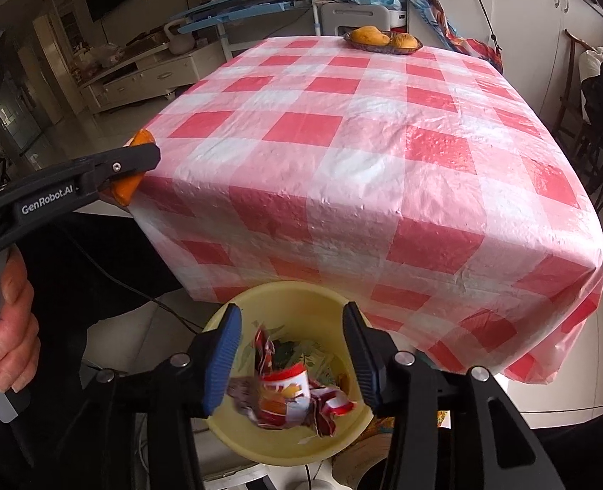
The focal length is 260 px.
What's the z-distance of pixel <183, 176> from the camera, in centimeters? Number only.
18.0
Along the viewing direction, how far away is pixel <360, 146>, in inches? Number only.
7.0
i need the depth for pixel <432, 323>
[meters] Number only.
0.264
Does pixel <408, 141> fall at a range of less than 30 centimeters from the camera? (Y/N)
Y
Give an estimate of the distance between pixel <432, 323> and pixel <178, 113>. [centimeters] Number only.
38.3
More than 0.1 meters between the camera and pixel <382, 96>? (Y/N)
Y
